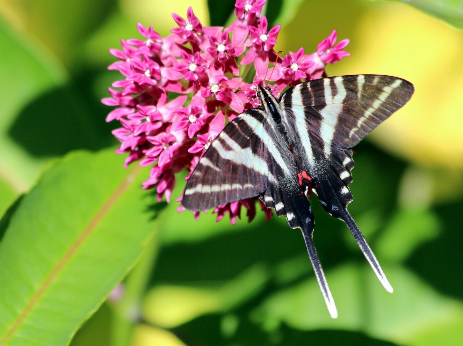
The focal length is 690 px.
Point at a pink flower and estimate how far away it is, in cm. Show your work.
Pixel: (199, 91)
Edges: (116, 150), (335, 31)
Size in pixels = √((335 - 116)² + (150 - 31)²) = 249 px
Actual size ≈ 6.9 cm
Distance from the camera = focal length × actual size / size in pixels = 690 × 6.9 / 249 = 19.1 cm
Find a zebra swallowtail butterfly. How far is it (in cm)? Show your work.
Pixel: (298, 154)
Edges: (193, 210), (408, 82)
Size in pixels = √((408 - 193)² + (210 - 82)²) = 250 px
Actual size ≈ 7.0 cm
Distance from the camera = focal length × actual size / size in pixels = 690 × 7.0 / 250 = 19.3 cm
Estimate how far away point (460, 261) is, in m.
0.253
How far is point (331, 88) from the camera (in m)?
0.190
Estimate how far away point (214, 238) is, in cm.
26.8
